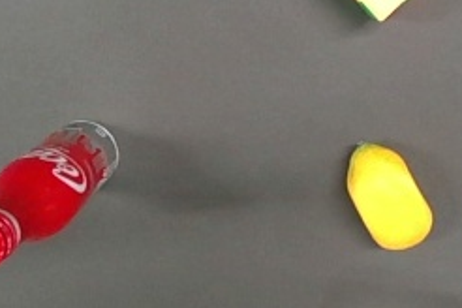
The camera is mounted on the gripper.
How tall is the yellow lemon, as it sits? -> I'd say 4.8 cm.
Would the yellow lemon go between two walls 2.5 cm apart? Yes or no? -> No
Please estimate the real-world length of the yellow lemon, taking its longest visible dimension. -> Maybe 8.2 cm.
